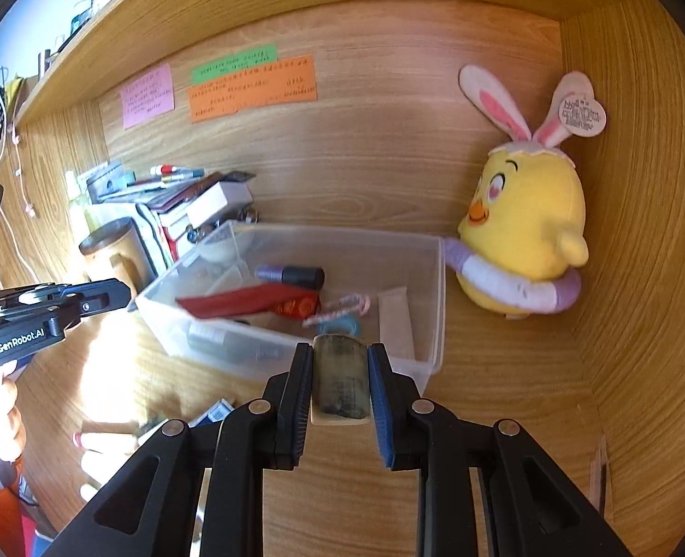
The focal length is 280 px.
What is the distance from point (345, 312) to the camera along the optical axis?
10.40 inches

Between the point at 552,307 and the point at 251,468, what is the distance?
0.770 ft

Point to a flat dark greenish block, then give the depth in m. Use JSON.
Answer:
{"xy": [341, 380], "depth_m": 0.106}

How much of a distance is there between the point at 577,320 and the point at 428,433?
284mm

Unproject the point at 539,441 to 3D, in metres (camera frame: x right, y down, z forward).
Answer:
(0.155, 0.127, 0.155)

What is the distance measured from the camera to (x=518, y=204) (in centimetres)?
20.0

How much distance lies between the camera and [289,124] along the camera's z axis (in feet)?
1.10

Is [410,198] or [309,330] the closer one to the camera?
[309,330]

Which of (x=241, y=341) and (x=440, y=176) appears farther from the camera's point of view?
(x=440, y=176)

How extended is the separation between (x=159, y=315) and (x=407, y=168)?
32.4 centimetres

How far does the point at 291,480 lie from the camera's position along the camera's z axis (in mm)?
159

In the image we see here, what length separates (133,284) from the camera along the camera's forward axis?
0.28 m

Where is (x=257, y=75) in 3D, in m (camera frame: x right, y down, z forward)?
(-0.112, -0.272, 0.297)

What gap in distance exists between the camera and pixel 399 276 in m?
0.30

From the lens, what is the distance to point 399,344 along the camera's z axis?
24.7cm

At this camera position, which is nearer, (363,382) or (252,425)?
(252,425)

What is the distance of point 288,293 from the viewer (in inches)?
10.38

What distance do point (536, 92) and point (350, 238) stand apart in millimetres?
300
